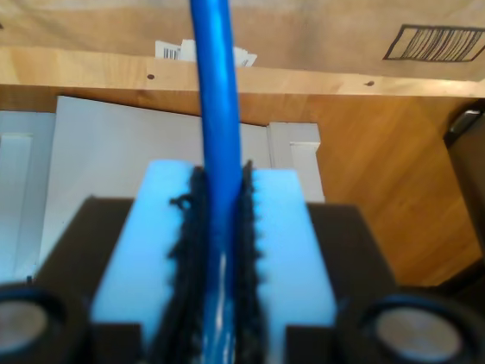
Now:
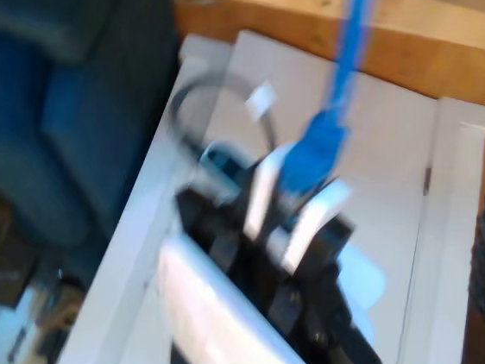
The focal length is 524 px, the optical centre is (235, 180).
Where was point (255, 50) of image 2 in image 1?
[79, 114]
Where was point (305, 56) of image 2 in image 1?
[133, 110]
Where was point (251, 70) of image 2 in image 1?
[80, 135]
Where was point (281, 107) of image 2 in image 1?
[122, 166]
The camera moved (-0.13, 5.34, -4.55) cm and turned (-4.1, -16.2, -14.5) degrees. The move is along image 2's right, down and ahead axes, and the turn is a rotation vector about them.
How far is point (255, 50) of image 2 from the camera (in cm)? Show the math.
Same point in image 1: (79, 114)
Lens distortion: small
With the camera's turn undone = (79, 114) rotated by (4.1, 16.2, 14.5) degrees = (254, 61)
Parallax in y = 61 − 50 = 11 px
Pixels from centre = 61 − 180 = -119 px
Depth = (focal length × move down − pixels from centre × move ahead) / parallax = (524 × 5.34 − (-119) × (-4.55)) / 11 = (2798.16 − 541.45) / 11 = 2256.71 / 11 = 205.2 cm
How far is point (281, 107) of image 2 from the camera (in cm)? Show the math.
Same point in image 1: (122, 166)
Lens distortion: small
With the camera's turn undone = (122, 166) rotated by (4.1, 16.2, 14.5) degrees = (282, 120)
Parallax in y = 120 − 107 = 13 px
Pixels from centre = 120 − 180 = -60 px
Depth = (focal length × move down − pixels from centre × move ahead) / parallax = (524 × 5.34 − (-60) × (-4.55)) / 13 = (2798.16 − 273) / 13 = 2525.16 / 13 = 194.2 cm
